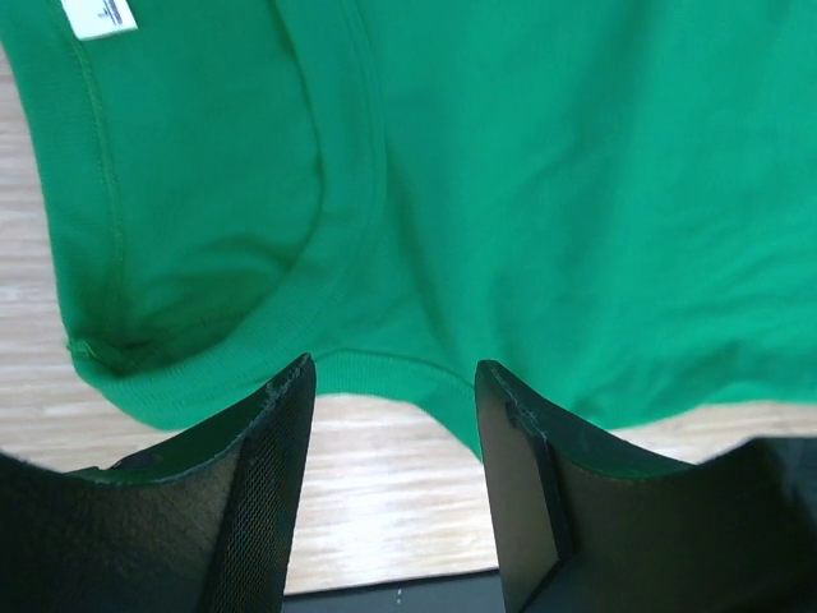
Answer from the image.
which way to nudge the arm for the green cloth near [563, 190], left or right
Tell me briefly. Hmm, right.
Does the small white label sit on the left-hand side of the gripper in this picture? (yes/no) Yes.
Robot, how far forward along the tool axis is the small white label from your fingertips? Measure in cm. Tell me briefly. 9.1 cm along the approach axis.
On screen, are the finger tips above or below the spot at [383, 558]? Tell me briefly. In the picture, the finger tips are above the spot at [383, 558].
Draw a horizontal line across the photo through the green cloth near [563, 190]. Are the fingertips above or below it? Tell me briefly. In the photo, the fingertips are below the green cloth near [563, 190].
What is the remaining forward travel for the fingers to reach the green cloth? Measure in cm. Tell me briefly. 8.4 cm.
